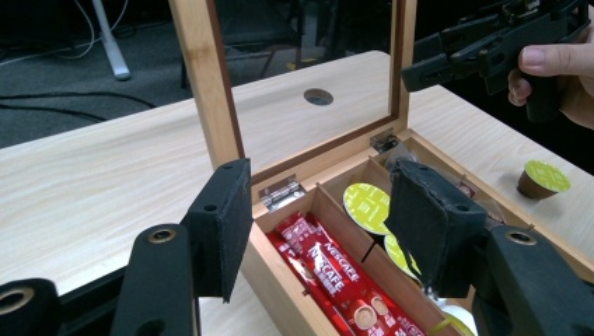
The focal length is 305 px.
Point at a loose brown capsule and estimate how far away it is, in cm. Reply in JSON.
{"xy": [544, 181], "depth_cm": 37.4}
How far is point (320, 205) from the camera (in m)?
0.275
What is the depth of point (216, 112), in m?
0.202
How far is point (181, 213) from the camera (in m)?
0.317
